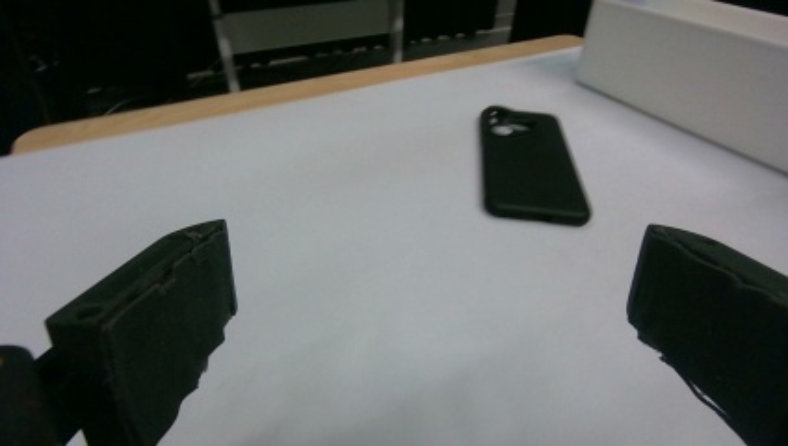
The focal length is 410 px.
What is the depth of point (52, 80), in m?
1.307
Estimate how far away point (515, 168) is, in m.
0.326
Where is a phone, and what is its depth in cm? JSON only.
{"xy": [532, 186], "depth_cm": 30.7}
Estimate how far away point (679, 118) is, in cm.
39.9
